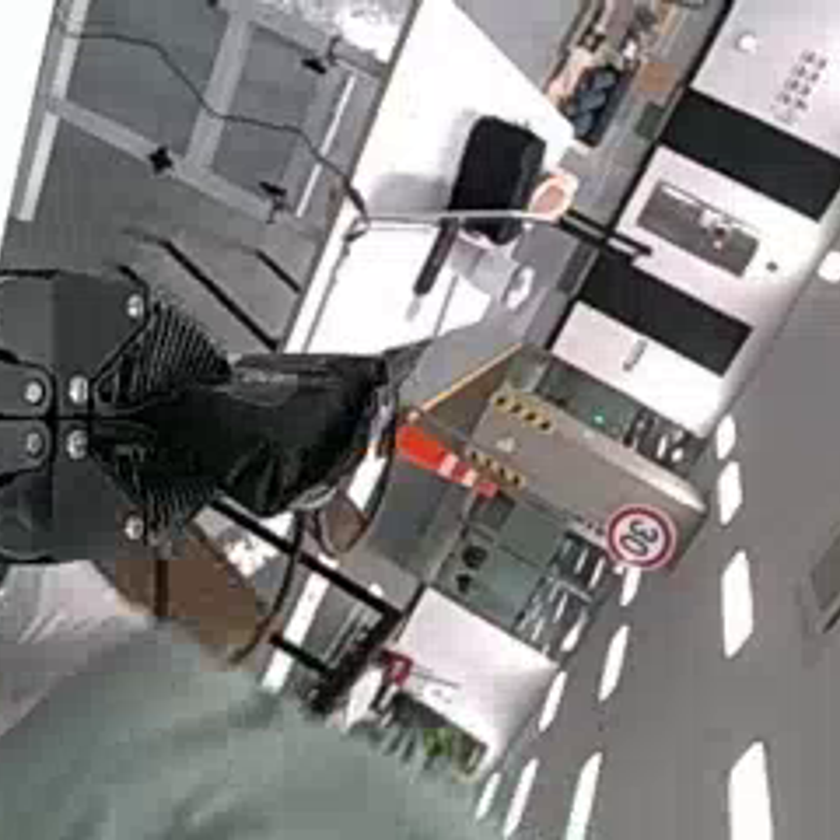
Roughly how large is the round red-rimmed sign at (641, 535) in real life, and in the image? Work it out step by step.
Actual span ≈ 39.9 cm
Edge pixels: (611, 528), (672, 543)
Span in pixels = √((672 - 611)² + (543 - 528)²) = 63 px
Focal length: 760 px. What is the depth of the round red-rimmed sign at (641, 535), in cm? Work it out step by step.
Depth = focal length × actual span / span in pixels = 760 × 39.9 / 63 = 481.3 cm
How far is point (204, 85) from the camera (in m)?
1.729
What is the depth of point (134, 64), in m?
1.518
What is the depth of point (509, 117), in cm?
152.2
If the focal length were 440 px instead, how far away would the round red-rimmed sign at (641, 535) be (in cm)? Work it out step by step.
Depth = focal length × actual span / span in pixels = 440 × 39.9 / 63 = 278.7 cm
